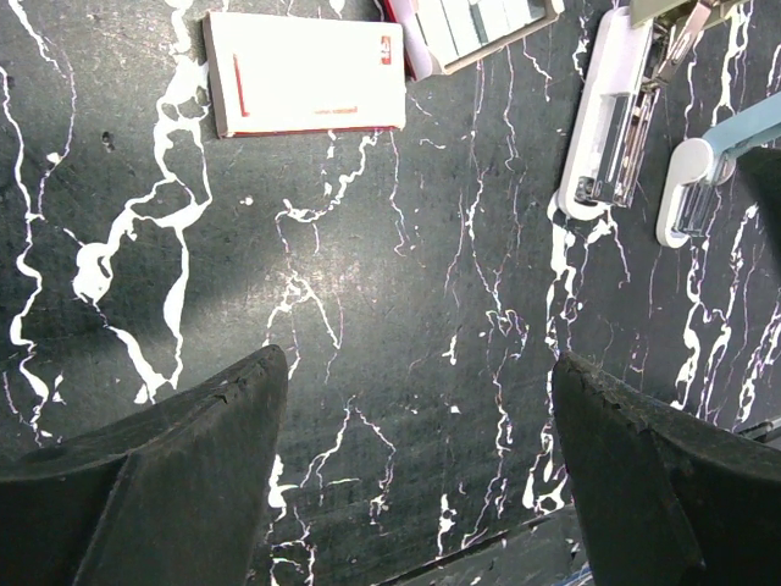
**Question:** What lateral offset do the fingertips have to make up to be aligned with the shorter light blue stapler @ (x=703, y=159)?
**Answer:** 6.4 in to the right

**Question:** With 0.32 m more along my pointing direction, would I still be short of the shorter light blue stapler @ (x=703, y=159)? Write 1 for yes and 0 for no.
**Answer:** 0

